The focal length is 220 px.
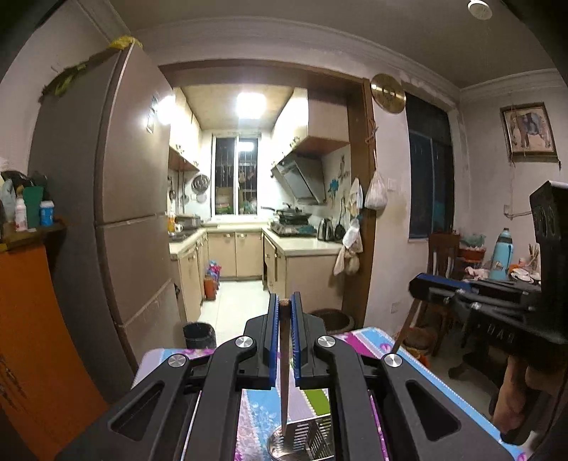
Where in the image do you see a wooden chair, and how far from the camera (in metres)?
[444,255], 1.600 metres

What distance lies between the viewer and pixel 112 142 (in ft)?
1.605

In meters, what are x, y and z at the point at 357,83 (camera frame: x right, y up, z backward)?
(0.552, 1.174, -1.243)

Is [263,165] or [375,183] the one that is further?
[263,165]

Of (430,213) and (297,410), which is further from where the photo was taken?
(430,213)

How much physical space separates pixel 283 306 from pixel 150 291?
3.040 ft

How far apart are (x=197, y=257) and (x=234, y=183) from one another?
167.5 cm

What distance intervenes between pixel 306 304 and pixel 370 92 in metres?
1.760

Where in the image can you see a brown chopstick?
(284, 372)

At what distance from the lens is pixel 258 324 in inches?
3.84

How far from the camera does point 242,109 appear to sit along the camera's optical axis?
2.337 meters

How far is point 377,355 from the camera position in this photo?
0.541 m

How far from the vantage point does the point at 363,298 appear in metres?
1.554

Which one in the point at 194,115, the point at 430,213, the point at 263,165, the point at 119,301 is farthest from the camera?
the point at 263,165

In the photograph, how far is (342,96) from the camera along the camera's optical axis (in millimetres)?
1494

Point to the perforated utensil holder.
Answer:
(302, 440)

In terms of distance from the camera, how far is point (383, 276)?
59.69 inches

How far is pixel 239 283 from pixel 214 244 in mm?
651

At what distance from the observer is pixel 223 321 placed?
2020mm

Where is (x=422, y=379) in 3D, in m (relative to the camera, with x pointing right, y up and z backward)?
(0.045, -0.045, -0.049)
